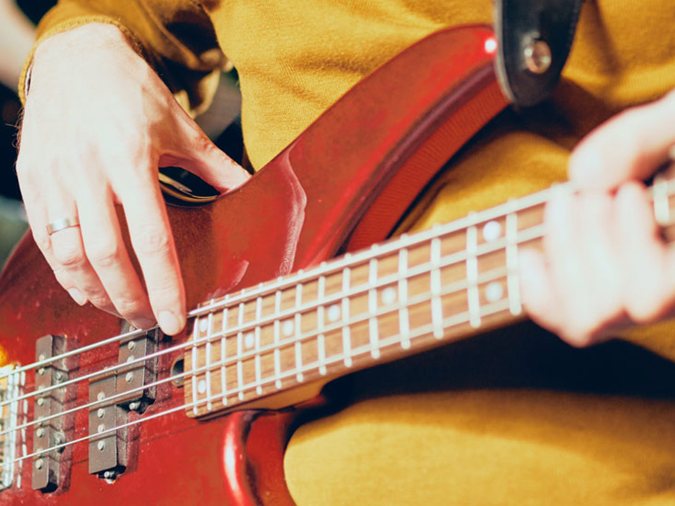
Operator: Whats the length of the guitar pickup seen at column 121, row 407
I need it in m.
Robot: 0.087 m
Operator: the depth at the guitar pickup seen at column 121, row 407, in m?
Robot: 0.654 m
